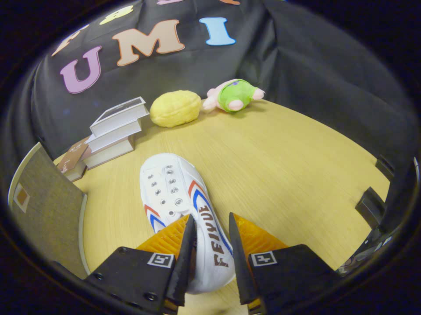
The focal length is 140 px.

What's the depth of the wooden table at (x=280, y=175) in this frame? It's roughly 213 millimetres from the lens.
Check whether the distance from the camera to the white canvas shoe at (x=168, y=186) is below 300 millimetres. Yes.
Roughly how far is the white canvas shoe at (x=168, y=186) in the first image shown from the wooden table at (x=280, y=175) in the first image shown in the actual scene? The distance is about 171 millimetres.
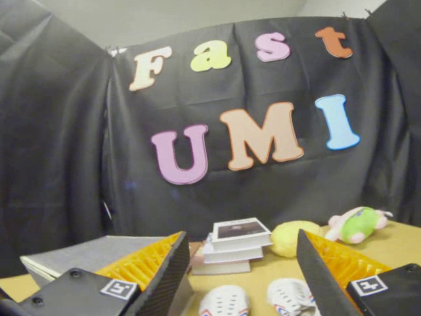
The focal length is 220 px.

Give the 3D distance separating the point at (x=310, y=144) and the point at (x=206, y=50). approx 767 millimetres
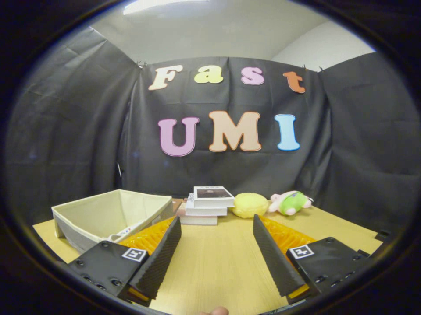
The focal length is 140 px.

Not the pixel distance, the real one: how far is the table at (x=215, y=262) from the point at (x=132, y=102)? Straight line: 1153 millimetres.
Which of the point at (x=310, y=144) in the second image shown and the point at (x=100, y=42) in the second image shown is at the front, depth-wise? That's the point at (x=310, y=144) in the second image shown.
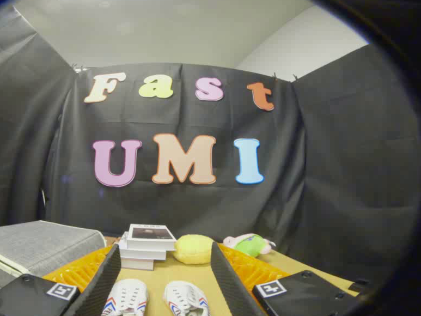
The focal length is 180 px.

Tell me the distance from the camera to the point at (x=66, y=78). Close to 789 millimetres.
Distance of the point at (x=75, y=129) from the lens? The camera is 788 millimetres from the point at (x=75, y=129).
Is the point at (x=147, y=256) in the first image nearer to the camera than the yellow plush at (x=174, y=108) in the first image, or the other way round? The point at (x=147, y=256) in the first image is the nearer one.
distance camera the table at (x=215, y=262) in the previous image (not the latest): It's about 256 millimetres away.
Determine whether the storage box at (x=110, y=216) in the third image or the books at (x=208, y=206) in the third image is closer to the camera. The storage box is in front.
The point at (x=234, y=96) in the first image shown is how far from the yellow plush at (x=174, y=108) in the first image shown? Straight line: 169 millimetres.
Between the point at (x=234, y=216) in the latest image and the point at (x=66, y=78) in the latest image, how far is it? Roughly 1461 millimetres in a straight line.
